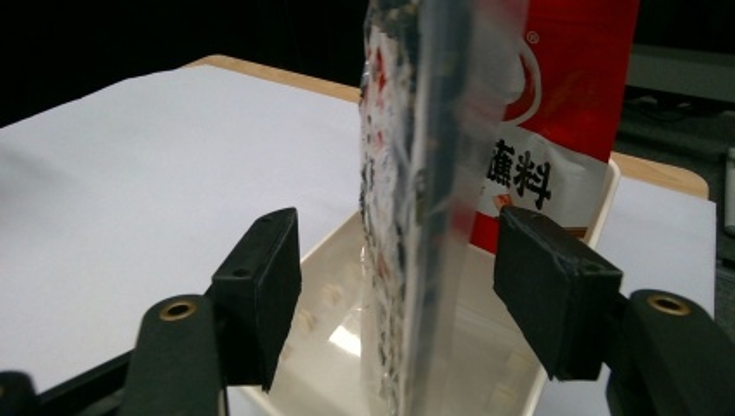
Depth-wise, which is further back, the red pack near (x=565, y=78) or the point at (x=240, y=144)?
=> Of the red pack near (x=565, y=78) and the point at (x=240, y=144), the one farther from the camera is the point at (x=240, y=144).
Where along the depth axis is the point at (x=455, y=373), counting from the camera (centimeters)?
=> The depth of the point at (x=455, y=373) is 22.5 cm.
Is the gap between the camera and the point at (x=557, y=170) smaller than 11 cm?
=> Nope
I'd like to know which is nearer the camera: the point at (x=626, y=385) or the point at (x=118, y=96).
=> The nearer to the camera, of the point at (x=626, y=385) and the point at (x=118, y=96), is the point at (x=626, y=385).
